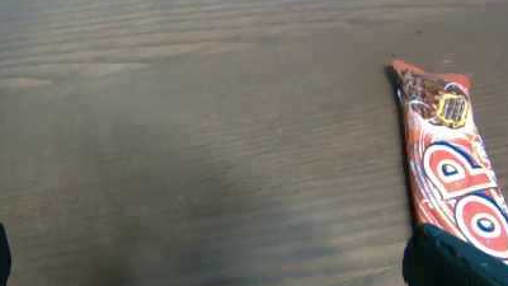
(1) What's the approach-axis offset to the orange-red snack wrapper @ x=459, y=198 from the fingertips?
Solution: Something like 0.101 metres.
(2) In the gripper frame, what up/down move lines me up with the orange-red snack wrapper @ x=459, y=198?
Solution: Move the gripper 0.069 metres down.
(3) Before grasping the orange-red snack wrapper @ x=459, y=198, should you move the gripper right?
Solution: Yes
